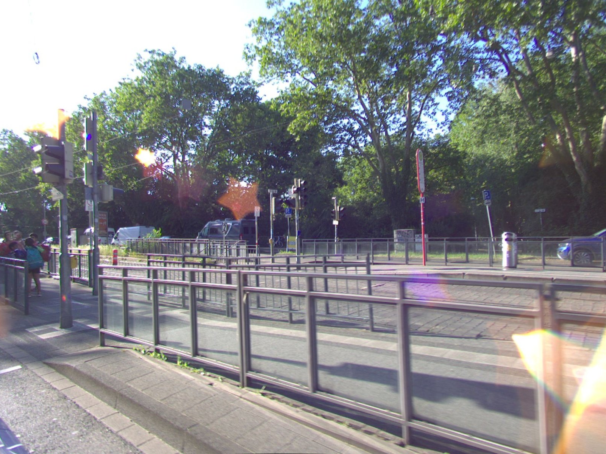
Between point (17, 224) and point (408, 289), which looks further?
point (17, 224)

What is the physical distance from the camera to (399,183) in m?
27.7

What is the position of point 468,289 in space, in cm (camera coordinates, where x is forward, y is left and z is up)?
(992, -422, -157)

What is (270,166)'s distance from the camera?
50.4 m

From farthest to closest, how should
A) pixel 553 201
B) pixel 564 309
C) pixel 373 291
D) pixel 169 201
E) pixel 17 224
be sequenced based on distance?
pixel 17 224, pixel 169 201, pixel 553 201, pixel 373 291, pixel 564 309

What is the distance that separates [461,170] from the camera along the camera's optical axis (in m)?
30.4

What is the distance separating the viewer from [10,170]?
5945 cm

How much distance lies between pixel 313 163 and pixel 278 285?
2042 cm

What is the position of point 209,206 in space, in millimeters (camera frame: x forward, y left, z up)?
(37565, 9414, 2040)

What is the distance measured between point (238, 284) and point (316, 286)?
241 centimetres

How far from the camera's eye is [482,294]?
8.98m

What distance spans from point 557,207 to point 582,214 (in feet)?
4.29

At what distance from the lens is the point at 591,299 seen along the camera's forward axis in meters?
8.36

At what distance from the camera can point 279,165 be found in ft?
163

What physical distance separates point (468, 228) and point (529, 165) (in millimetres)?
5625

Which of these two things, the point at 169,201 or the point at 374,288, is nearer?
the point at 374,288

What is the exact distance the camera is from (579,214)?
2193 centimetres

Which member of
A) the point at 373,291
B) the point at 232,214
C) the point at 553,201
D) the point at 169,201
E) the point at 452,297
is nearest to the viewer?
the point at 452,297

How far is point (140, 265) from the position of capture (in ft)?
67.4

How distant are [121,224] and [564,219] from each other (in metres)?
49.3

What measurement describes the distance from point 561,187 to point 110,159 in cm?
3667

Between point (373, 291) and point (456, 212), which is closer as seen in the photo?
point (373, 291)

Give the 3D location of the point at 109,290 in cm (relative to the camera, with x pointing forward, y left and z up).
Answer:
(1068, 562, -179)
